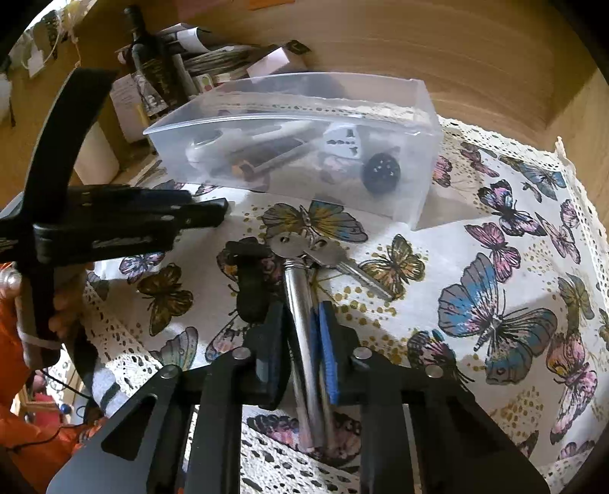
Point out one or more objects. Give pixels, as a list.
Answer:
- dark bottle (152, 72)
- clear plastic box (400, 182)
- lace-edged cloth (513, 285)

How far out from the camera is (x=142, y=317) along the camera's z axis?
13.4 cm

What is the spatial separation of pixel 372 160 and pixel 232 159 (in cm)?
11.1

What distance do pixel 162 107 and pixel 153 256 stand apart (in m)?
0.261

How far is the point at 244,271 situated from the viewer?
0.144 meters

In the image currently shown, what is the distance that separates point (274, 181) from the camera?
7.06 inches

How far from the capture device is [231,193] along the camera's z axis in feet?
0.667

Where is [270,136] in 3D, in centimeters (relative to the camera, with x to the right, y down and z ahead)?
(-1.9, -7.7, 14.2)

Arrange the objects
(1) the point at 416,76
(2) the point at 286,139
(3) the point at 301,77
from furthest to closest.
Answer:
(1) the point at 416,76
(3) the point at 301,77
(2) the point at 286,139

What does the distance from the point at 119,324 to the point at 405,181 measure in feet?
0.724

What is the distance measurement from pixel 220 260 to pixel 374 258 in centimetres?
10.3

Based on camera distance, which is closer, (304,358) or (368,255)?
(304,358)

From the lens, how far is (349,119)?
0.112m

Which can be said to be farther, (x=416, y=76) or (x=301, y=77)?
(x=416, y=76)

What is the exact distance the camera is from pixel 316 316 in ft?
0.376

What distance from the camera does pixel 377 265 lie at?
0.140 meters

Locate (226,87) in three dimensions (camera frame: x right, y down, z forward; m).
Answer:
(-0.099, -0.228, 0.254)

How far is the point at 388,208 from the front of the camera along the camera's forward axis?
0.506ft
